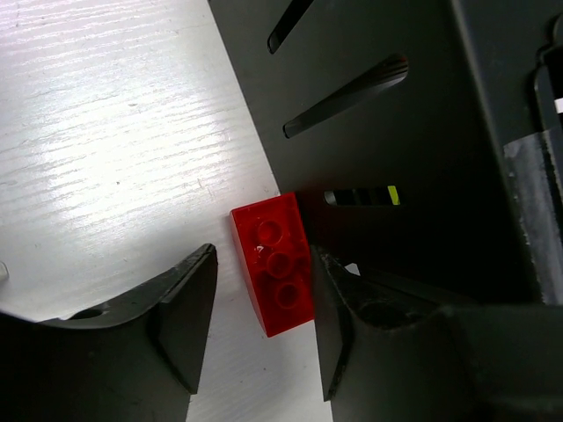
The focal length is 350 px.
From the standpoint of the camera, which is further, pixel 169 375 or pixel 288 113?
pixel 288 113

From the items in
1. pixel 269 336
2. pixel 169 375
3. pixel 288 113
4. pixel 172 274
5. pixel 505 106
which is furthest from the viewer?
pixel 269 336

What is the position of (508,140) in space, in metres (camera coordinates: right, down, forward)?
(0.044, -0.014, 0.065)

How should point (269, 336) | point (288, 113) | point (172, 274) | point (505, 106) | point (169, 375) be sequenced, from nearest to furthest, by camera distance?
point (505, 106)
point (169, 375)
point (172, 274)
point (288, 113)
point (269, 336)

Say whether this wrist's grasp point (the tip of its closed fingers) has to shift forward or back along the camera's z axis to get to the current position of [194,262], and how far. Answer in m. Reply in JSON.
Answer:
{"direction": "back", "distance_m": 0.031}

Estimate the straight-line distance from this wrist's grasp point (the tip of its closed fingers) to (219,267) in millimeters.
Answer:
38

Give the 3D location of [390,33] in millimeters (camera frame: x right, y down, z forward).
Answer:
(26, -40, 76)

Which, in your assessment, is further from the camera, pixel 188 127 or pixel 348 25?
pixel 188 127

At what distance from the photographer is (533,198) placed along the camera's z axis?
6.7 centimetres

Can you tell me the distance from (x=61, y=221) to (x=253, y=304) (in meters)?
0.098

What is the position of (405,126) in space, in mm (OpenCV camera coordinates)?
(32, -21, 83)

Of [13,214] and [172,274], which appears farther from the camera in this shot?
[13,214]

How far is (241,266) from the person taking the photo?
0.181 m

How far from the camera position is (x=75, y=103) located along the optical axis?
0.156 meters

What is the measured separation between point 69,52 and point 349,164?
13.7 centimetres

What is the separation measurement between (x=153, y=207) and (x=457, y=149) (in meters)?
0.137

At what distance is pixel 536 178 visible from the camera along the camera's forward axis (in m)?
0.066

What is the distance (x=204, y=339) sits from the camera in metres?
0.127

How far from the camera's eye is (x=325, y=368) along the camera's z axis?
10.1cm

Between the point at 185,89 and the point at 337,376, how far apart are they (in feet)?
0.481

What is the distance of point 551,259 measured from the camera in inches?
2.68

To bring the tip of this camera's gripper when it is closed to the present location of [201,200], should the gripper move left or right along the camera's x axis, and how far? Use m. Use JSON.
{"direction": "left", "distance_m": 0.031}

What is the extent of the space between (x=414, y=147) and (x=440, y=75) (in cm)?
1.8

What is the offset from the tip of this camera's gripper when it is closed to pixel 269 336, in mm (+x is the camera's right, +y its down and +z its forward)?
(3, 41, 14)

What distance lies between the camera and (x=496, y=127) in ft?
0.210

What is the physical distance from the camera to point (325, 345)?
0.101 m
